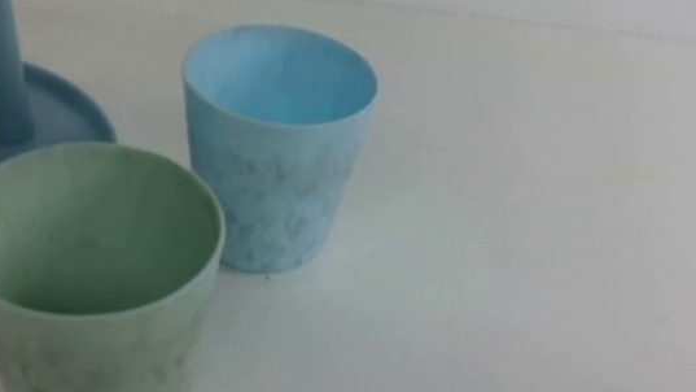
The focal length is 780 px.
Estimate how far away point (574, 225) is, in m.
0.402
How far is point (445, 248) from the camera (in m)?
0.377
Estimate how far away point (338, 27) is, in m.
0.549
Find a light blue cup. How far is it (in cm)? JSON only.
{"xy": [278, 143], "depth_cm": 28.7}
